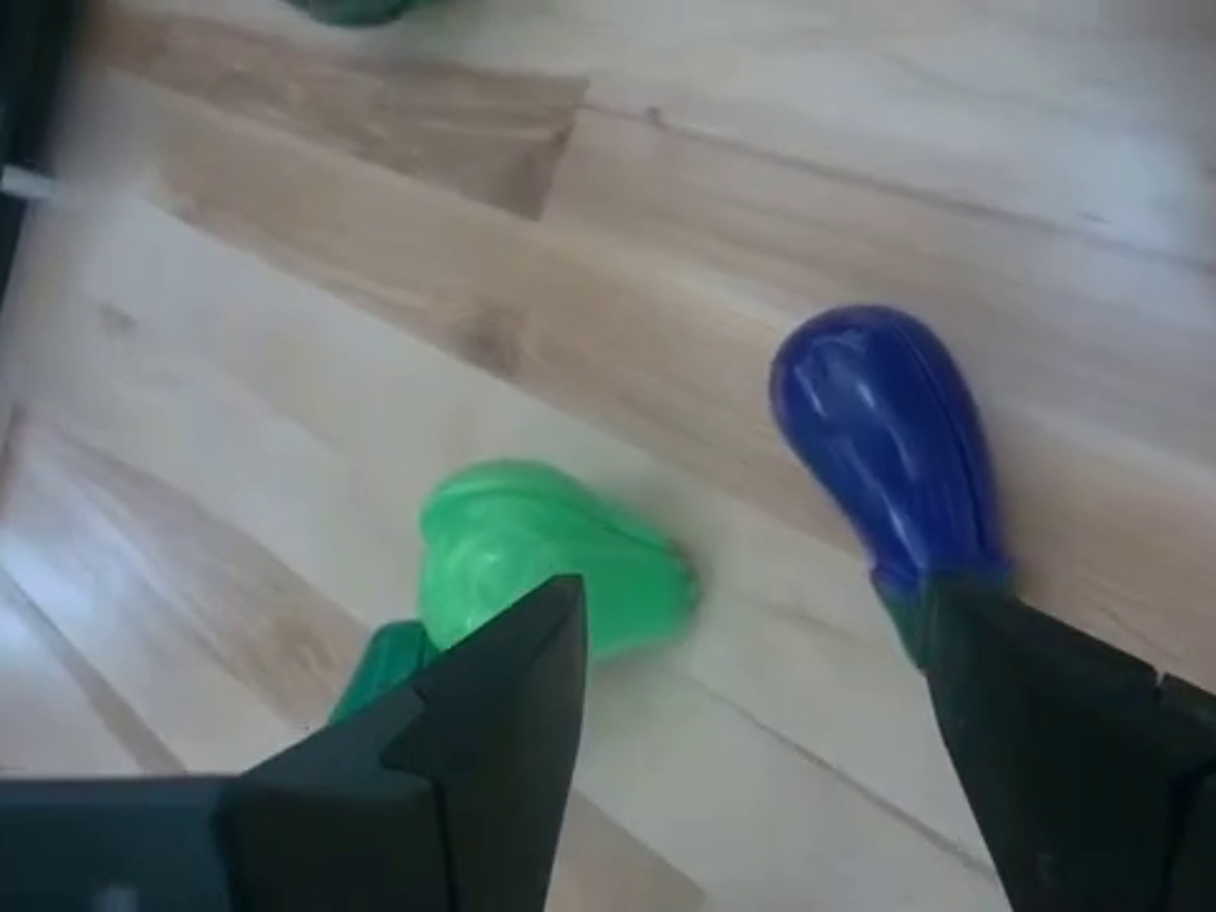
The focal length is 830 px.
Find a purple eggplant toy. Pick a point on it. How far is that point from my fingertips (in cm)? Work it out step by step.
Where the fingertips would meet: pixel (755, 601), depth ≈ 10.9 cm
Purple eggplant toy: pixel (887, 469), depth ≈ 14.6 cm
Ahead = object depth - fingertip depth = 14.6 - 10.9 = 3.7 cm
Right of the fingertips ≈ 2.7 cm
Down from the fingertips ≈ -1.7 cm
Total distance = sqrt(ahead^2 + right^2 + down^2) = sqrt(3.7^2 + 2.7^2 + (-1.7)^2) = 4.9 cm
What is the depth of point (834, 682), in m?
0.180
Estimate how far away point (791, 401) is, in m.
0.160
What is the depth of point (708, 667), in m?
0.195
